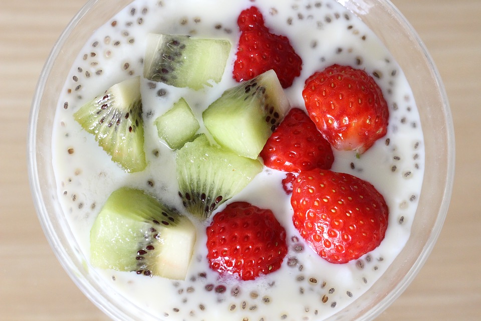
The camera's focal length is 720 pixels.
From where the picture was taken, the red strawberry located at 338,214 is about 15.9 centimeters away.
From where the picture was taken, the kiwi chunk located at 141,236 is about 16.2 centimeters away.
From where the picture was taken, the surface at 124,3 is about 18.3 centimeters away.
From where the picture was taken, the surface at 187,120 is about 16.7 centimeters away.
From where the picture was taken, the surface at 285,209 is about 17.3 centimeters away.
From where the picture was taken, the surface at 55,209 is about 17.9 centimeters away.
